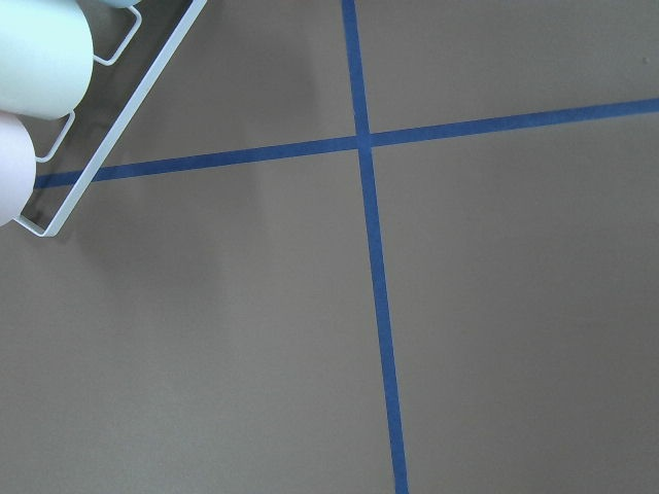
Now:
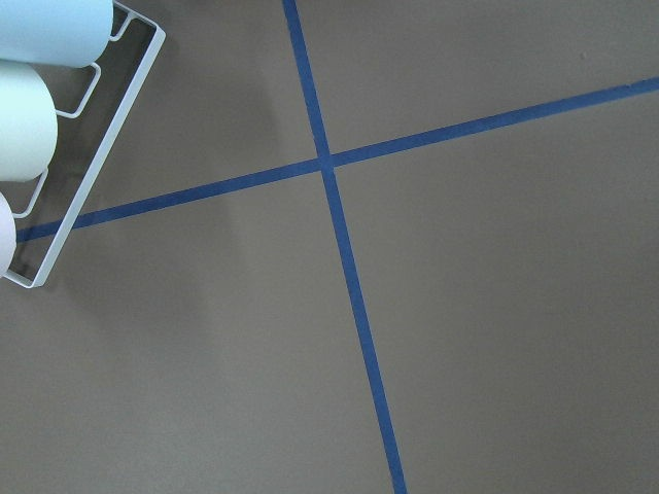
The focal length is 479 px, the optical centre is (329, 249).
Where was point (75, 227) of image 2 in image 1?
[96, 180]
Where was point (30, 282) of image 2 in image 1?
[42, 231]
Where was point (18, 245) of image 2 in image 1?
[34, 191]
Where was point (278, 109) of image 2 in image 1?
[321, 80]
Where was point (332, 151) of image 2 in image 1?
[371, 130]
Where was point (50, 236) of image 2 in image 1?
[69, 185]
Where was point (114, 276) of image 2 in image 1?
[130, 235]
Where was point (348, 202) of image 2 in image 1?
[382, 185]
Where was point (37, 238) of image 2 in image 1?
[55, 186]
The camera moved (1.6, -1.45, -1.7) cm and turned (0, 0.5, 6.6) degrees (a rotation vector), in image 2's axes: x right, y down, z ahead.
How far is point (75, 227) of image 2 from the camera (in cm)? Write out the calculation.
Same point in image 1: (96, 180)
Lens distortion: small
Without the rotation = (96, 180) rotated by (0, -0.5, -6.6) degrees = (84, 207)
Parallax in y = 207 - 227 = -20 px
Pixels from centre = 207 - 249 = -42 px
Depth = (focal length * move down - pixels from centre * move ahead) / parallax = (479 * (-1.45) - (-42) * (-1.7)) / (-20) = (-694.55 - 71.4) / (-20) = -765.95 / (-20) = 38.3 cm
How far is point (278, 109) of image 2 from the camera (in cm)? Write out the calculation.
Same point in image 1: (321, 80)
Lens distortion: small
Without the rotation = (321, 80) rotated by (0, -0.5, -6.6) degrees = (297, 82)
Parallax in y = 82 - 109 = -27 px
Pixels from centre = 82 - 249 = -167 px
Depth = (focal length * move down - pixels from centre * move ahead) / parallax = (479 * (-1.45) - (-167) * (-1.7)) / (-27) = (-694.55 - 283.9) / (-27) = -978.45 / (-27) = 36.2 cm
